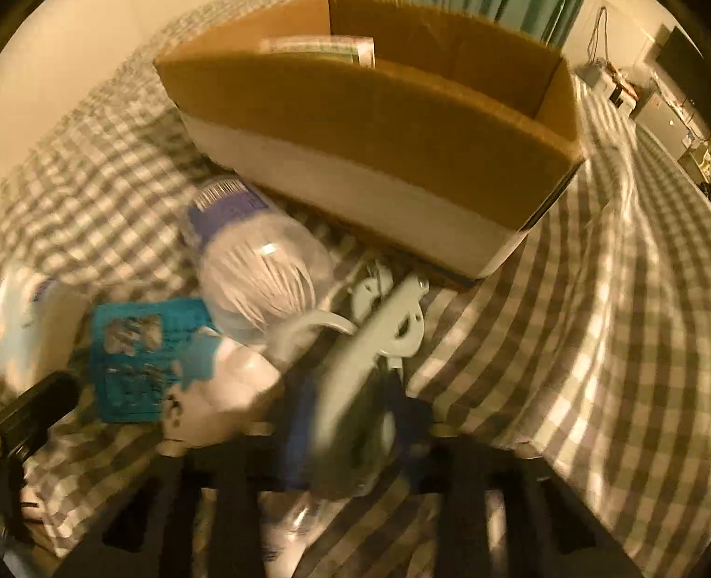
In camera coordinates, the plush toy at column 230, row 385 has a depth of 10.3 cm.
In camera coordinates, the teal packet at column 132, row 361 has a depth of 10.8 cm.
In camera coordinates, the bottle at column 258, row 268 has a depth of 12.8 cm.
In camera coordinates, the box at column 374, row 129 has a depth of 9.2 cm.
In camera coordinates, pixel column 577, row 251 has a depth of 14.9 cm.
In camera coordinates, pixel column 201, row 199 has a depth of 14.1 cm.
